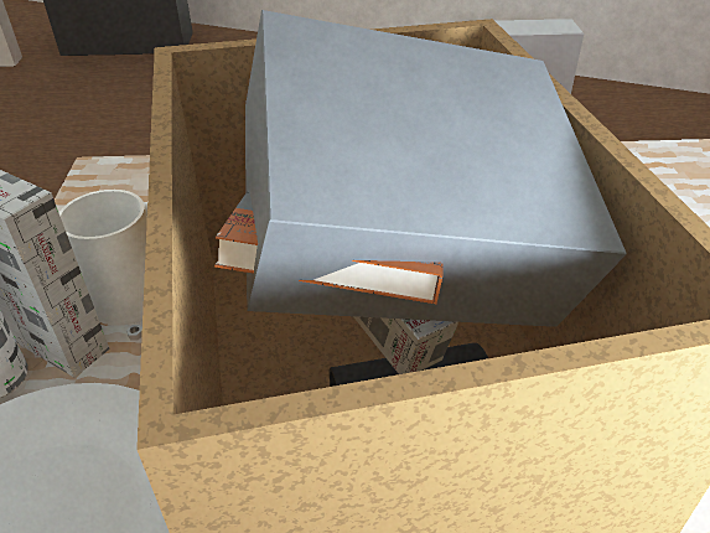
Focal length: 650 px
In this image, which is closer: pixel [345, 500] or the mug at [112, 253]?
(A) the mug at [112, 253]
(B) pixel [345, 500]
B
I'm trying to figure out if pixel [457, 115] or pixel [82, 357] is closer to the camera. Which?
(A) pixel [457, 115]
(B) pixel [82, 357]
A
Pixel [41, 341] — depth?
(A) 21.8in
(B) 82.4in
(C) 42.4in
A
